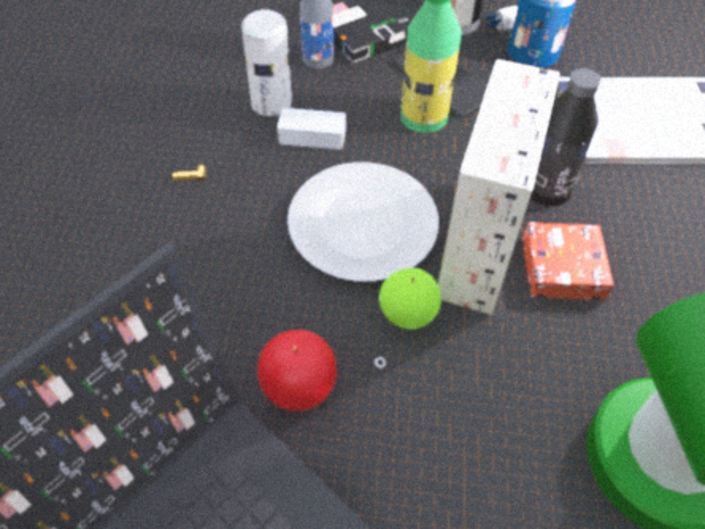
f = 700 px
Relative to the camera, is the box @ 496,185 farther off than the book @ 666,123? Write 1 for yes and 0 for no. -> 0
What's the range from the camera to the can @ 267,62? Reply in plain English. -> I'd say 0.825m.
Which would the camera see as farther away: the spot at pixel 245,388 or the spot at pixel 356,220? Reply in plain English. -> The more distant is the spot at pixel 356,220.
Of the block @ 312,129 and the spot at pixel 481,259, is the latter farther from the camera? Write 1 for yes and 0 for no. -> 0
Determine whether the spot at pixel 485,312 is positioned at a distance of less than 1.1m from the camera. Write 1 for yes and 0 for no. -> 1
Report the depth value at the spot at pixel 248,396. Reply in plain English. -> Roughly 0.685m.
